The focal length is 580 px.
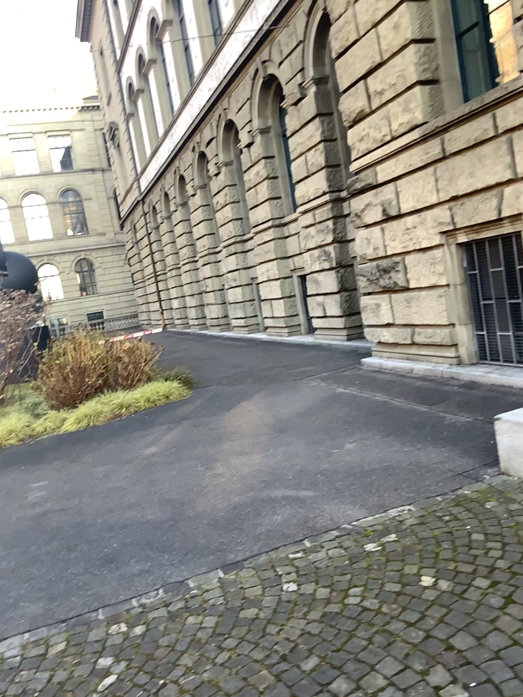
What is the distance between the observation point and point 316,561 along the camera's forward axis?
332 centimetres

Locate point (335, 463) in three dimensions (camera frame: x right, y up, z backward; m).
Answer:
(0.64, -1.05, -4.95)

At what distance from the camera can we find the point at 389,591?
2.87 m

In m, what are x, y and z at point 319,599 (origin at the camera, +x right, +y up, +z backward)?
(0.30, -1.31, -2.91)

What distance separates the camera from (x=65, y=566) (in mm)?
3863

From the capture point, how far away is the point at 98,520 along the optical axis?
455cm

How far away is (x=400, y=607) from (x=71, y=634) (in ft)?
5.61

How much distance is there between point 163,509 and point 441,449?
2.28m

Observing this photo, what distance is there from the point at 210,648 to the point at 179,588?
653 millimetres

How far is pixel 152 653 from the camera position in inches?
108

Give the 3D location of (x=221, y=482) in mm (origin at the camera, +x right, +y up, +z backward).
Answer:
(-342, -1218, -4977)

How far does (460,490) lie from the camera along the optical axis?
3.88 m

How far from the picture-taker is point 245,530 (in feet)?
12.9

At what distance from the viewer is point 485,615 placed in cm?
255

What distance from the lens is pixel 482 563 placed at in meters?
2.97
